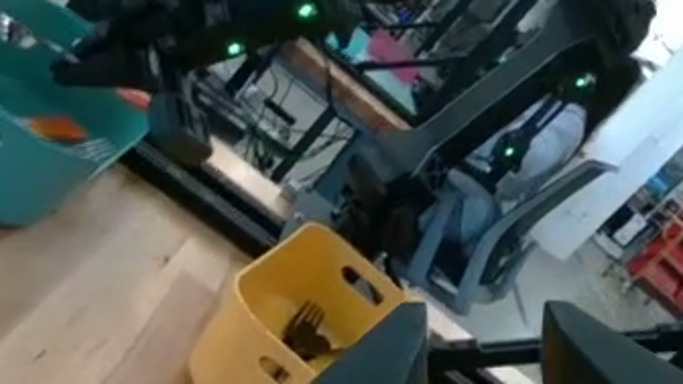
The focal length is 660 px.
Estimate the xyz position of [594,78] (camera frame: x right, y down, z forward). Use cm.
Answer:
(23.9, -10.8, 60.0)

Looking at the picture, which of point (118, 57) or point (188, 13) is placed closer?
point (188, 13)

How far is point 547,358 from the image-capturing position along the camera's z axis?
0.307 ft

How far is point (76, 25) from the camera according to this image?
599 mm

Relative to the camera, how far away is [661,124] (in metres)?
4.127

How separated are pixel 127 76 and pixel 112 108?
0.397 feet

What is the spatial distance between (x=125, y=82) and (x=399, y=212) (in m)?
0.252

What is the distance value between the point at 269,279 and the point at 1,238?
0.193 meters

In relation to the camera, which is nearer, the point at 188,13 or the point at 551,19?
the point at 188,13

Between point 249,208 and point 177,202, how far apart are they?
7.5 cm

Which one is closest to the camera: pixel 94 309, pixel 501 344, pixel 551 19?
pixel 94 309

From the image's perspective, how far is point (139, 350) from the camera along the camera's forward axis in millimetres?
453

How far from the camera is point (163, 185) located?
63.7 centimetres

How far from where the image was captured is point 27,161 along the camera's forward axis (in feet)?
1.411

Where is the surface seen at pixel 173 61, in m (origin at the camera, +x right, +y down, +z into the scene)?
(-0.113, -0.090, 0.480)

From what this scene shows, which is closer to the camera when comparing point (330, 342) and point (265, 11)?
point (265, 11)

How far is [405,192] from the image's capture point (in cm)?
60.9

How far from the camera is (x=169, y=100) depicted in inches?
17.92

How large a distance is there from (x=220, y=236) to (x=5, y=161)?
23.6cm

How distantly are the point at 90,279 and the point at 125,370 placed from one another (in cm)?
8.0

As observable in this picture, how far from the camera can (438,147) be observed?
609mm

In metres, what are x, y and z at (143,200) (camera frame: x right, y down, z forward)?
(-0.170, 0.008, 0.604)

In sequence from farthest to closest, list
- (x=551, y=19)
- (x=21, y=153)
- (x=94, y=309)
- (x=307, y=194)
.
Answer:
(x=307, y=194) > (x=551, y=19) > (x=94, y=309) > (x=21, y=153)
